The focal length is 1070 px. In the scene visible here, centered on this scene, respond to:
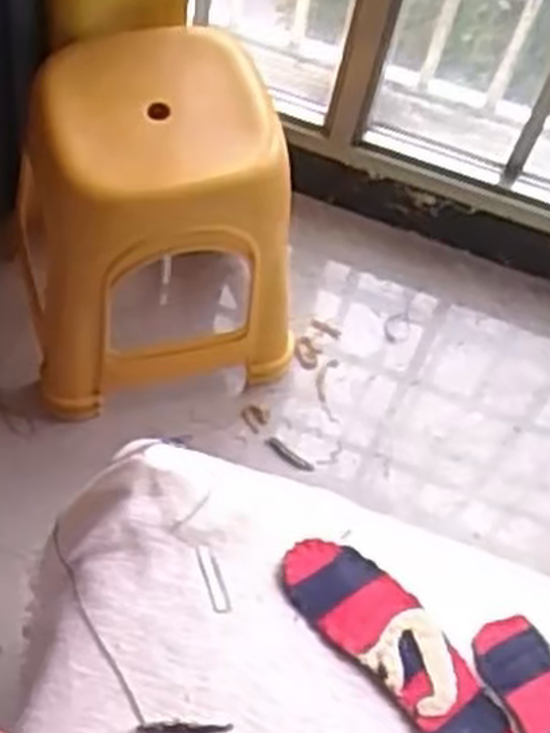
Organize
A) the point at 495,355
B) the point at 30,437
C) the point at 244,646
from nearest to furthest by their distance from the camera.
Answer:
the point at 244,646 < the point at 30,437 < the point at 495,355

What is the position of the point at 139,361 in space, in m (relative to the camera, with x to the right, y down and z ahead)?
(-0.168, -0.007, 1.311)

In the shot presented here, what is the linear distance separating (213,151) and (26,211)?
0.35 metres

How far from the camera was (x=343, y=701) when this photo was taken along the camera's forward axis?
843 millimetres

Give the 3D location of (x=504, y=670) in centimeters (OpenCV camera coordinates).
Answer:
(17.7, 23.7, 87.0)

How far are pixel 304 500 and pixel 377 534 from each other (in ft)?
0.23

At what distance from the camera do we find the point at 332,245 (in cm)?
157.6

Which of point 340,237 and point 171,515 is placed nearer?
point 171,515

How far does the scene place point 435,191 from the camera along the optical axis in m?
1.48

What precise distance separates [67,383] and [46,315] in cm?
9.6

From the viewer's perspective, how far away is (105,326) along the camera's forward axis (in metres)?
1.25

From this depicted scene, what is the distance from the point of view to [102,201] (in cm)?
112.7

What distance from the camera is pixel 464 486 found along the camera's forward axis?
2140mm

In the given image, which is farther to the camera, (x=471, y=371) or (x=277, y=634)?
(x=471, y=371)

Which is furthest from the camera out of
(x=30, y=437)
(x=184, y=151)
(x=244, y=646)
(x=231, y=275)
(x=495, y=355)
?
(x=495, y=355)

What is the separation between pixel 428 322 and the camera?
173.6cm

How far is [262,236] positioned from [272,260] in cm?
4.0

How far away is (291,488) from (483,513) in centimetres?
126.7

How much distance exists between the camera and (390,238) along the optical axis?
5.069 ft

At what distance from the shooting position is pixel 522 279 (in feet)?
5.09

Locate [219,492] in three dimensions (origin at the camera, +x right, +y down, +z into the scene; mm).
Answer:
(-49, 111, 944)

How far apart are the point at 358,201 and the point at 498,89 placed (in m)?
0.28

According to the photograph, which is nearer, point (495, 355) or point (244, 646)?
point (244, 646)
